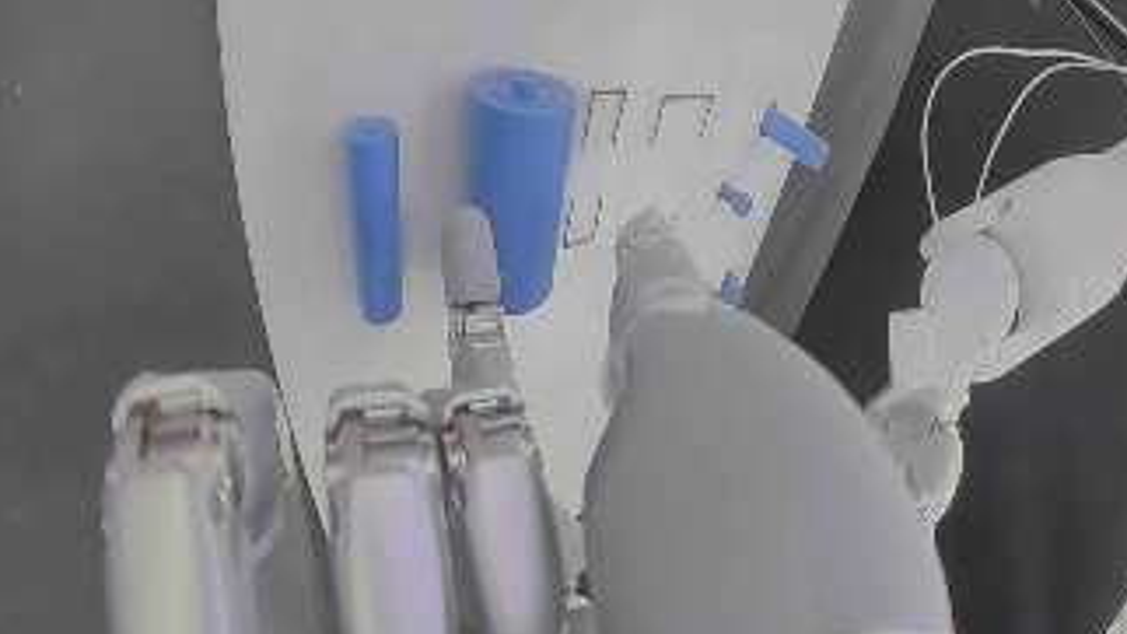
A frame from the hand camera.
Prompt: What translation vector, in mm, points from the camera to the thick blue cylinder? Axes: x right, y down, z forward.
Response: (-21, -34, 132)

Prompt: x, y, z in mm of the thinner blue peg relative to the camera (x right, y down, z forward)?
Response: (-61, -25, 120)

